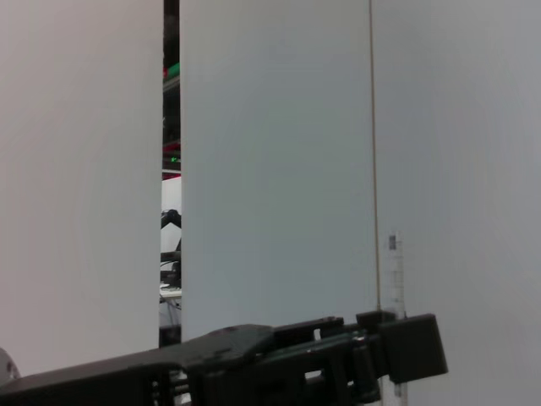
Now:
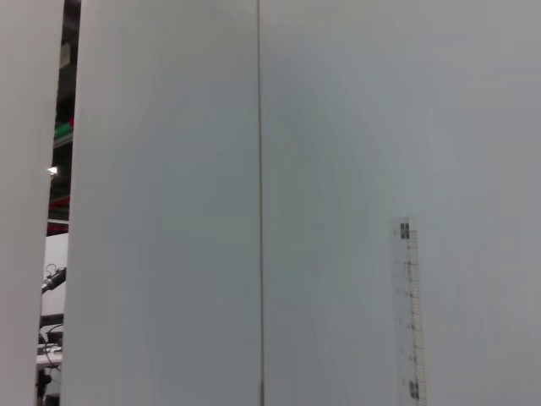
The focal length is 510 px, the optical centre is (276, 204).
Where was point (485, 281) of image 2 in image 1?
out of view
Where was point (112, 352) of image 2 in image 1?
[228, 280]
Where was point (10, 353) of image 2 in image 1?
[137, 280]
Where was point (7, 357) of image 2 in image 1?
[135, 284]
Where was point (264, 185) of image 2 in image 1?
[376, 113]
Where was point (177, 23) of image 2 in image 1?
out of view
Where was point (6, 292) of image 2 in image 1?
[131, 226]
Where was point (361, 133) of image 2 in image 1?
[487, 49]
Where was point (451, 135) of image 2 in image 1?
out of view
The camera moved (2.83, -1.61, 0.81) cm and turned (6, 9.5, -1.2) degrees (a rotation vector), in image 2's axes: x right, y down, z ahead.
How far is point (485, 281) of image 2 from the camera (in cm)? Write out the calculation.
Same point in image 1: out of view, so can't triangulate
Estimated depth ≈ 37.3 cm
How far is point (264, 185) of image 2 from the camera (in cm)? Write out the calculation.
Same point in image 1: (376, 113)
Lens distortion: small
Corrected for the turn = (376, 113) rotated by (-6, -9.5, 1.2) degrees = (291, 170)
Parallax in x = 291 − 264 = 27 px
Pixels from centre = 291 − 276 = 15 px
Depth = (focal length × move right − pixels from centre × move ahead) / parallax = (510 × 2.83 − 15 × 0.81) / 27 = (1443.3 − 12.15) / 27 = 1431.15 / 27 = 53.0 cm
